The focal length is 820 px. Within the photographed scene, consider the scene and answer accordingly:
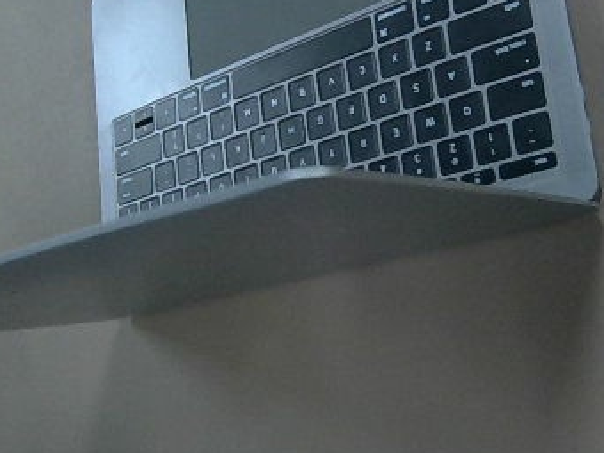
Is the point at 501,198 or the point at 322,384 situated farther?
the point at 322,384

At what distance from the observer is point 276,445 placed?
428 millimetres

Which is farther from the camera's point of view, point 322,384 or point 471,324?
point 322,384

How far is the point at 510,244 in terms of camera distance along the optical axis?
36.2 cm

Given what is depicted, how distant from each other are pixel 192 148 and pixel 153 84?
56 mm

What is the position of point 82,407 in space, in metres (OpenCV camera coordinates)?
(-0.136, 0.113, 0.522)

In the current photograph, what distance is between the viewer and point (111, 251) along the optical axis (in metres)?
0.23

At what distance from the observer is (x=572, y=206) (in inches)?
12.24

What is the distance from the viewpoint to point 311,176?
0.17 metres

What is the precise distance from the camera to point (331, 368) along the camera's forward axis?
0.41 meters

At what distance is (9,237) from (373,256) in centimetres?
32.0

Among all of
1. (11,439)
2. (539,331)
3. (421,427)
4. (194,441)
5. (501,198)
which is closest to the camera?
(501,198)

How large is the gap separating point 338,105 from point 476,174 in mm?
88

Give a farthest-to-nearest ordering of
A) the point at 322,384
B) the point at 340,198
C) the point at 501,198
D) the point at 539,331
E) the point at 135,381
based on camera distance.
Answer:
1. the point at 135,381
2. the point at 322,384
3. the point at 539,331
4. the point at 501,198
5. the point at 340,198

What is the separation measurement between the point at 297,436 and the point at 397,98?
0.18m

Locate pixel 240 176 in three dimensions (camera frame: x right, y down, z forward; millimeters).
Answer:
(-33, -27, 452)

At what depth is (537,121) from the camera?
1.152 feet

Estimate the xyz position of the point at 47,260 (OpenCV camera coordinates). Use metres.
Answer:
(-0.070, 0.009, 0.230)

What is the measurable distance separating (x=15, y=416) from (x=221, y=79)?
273mm

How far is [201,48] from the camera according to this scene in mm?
482

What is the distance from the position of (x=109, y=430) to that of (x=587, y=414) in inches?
11.59

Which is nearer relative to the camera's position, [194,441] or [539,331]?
[539,331]

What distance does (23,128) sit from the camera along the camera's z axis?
593 millimetres
